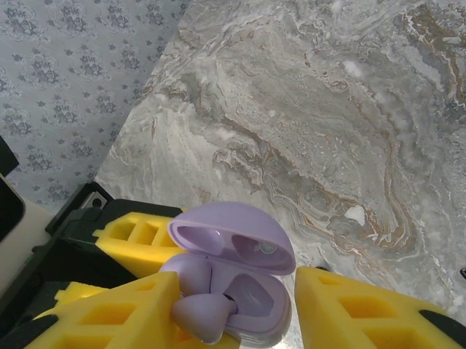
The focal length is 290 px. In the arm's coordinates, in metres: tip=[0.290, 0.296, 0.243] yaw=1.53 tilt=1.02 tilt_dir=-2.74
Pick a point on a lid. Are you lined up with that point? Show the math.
Lid: at (234, 232)
Spot straight below the gripper: (241, 282)
Error right in the picture ≈ 0.004 m
Error up in the picture ≈ 0.014 m
Picture right, in the arm's axes = (cos(yaw), sin(yaw)) = (cos(1.53), sin(1.53)) = (0.041, 0.999)
Picture up, in the arm's axes = (-sin(yaw), cos(yaw)) = (-0.999, 0.041)
Move = error right × picture right + error up × picture up = 0.004 × (0.041, 0.999) + 0.014 × (-0.999, 0.041) = (-0.014, 0.005) m
Target = tip + move = (0.290, 0.296) + (-0.014, 0.005) = (0.276, 0.301) m
Length of the move = √((-0.014)² + 0.005²) = 0.015 m
Lined up (within 0.02 m)? 0.015 < 0.02, so yes
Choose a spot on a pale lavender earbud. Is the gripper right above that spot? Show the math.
Pale lavender earbud: at (201, 315)
Spot straight below the gripper: (241, 282)
Error right in the picture ≈ -0.004 m
Error up in the picture ≈ -0.010 m
Picture right, in the arm's axes = (cos(yaw), sin(yaw)) = (cos(1.53), sin(1.53)) = (0.041, 0.999)
Picture up, in the arm's axes = (-sin(yaw), cos(yaw)) = (-0.999, 0.041)
Move = error right × picture right + error up × picture up = -0.004 × (0.041, 0.999) + (-0.010) × (-0.999, 0.041) = (0.010, -0.004) m
Target = tip + move = (0.290, 0.296) + (0.010, -0.004) = (0.300, 0.292) m
Length of the move = √(0.010² + (-0.004)²) = 0.011 m
Lined up (within 0.02 m)? 0.011 < 0.02, so yes
